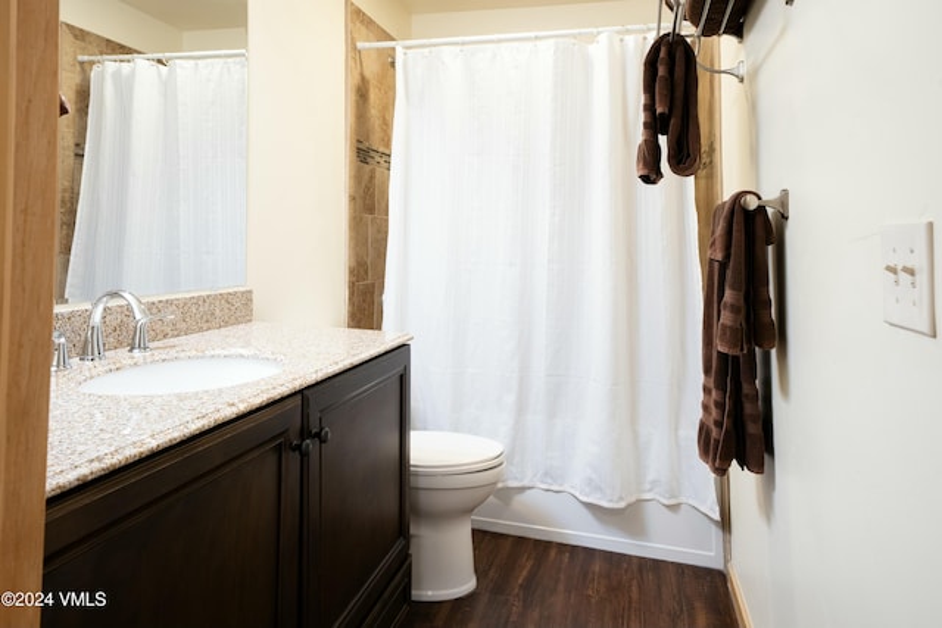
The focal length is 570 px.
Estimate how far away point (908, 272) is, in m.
0.616
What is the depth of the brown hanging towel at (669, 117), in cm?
146.1
